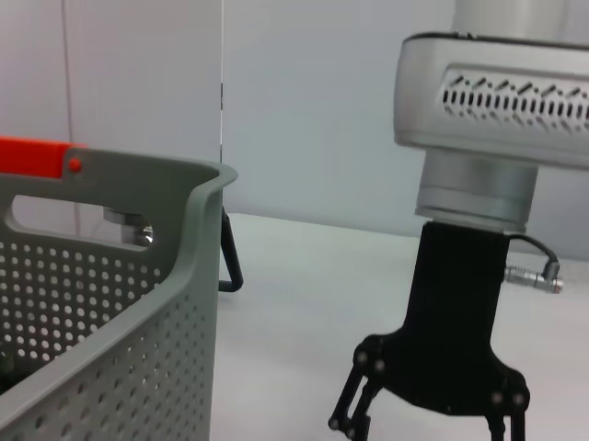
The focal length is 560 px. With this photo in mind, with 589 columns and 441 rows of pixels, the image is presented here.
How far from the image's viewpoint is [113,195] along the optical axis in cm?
35.8

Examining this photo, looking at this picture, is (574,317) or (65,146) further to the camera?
(574,317)

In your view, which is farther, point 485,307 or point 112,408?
point 485,307

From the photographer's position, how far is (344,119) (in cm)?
85.4

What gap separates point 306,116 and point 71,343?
56.9 centimetres

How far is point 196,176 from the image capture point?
0.33m

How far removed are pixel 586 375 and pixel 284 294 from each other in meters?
0.30

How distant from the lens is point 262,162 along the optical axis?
0.92 meters

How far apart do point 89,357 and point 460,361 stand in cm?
18.6

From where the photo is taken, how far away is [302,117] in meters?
0.88

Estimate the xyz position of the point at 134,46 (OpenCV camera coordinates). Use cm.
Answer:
(-24.7, -28.7, 90.9)

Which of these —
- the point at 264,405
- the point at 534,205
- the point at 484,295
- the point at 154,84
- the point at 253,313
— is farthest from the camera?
the point at 154,84

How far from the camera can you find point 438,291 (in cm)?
28.8

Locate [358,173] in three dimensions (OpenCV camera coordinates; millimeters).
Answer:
(109, -79, 868)

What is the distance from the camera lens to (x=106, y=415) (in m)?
0.21

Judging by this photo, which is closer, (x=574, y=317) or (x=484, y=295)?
(x=484, y=295)

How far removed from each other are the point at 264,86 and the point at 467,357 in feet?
2.21

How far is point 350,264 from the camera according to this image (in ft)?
2.37

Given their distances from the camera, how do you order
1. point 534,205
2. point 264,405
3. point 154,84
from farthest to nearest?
point 154,84 → point 534,205 → point 264,405

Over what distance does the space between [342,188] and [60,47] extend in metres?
0.47

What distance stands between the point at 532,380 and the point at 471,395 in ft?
0.75

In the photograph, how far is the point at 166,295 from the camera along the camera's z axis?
235 mm

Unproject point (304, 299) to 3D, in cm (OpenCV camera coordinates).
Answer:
(1.7, 8.3, 60.9)
